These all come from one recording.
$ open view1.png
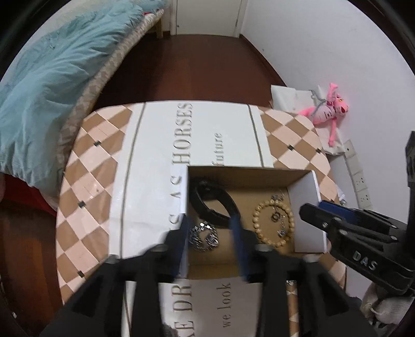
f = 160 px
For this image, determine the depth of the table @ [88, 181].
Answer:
about 0.218 metres
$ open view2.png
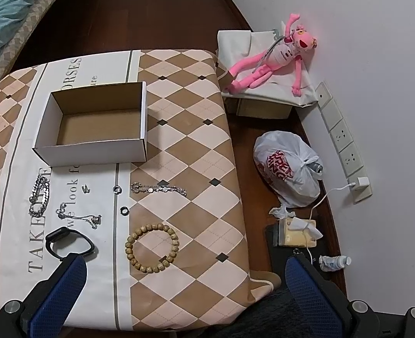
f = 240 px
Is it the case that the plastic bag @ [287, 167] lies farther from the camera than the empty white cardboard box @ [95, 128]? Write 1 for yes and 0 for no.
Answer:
1
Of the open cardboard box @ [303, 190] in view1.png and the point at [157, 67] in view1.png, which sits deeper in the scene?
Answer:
the point at [157, 67] in view1.png
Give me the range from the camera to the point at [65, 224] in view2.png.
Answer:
about 0.317 metres
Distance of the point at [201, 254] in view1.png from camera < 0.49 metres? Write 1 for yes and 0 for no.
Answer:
1
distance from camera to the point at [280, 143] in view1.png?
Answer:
about 0.290 metres
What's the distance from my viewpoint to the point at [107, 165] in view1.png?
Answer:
about 0.233 metres
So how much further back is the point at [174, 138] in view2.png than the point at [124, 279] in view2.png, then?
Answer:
about 0.111 metres
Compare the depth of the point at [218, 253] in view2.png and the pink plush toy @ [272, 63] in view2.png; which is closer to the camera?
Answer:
the point at [218, 253] in view2.png
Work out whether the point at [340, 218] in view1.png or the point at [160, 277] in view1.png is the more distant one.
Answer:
the point at [340, 218] in view1.png
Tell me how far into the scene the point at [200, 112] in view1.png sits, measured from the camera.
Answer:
about 0.296 metres
